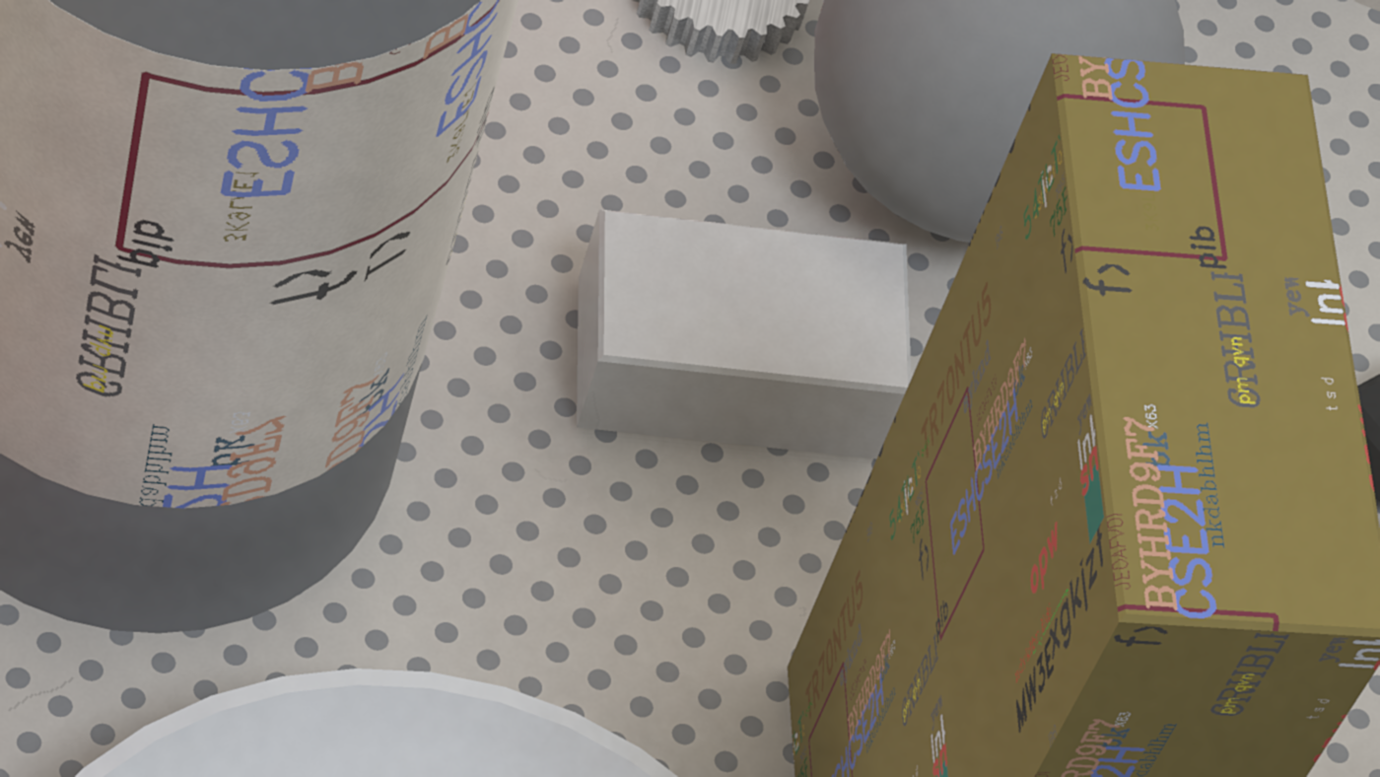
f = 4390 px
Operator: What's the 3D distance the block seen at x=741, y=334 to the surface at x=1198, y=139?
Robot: Just about 16.8 cm.
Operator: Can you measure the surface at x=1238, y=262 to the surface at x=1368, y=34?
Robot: It's about 27.4 cm.
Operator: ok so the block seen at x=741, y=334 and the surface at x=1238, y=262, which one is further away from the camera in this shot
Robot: The block seen at x=741, y=334 is the more distant one.
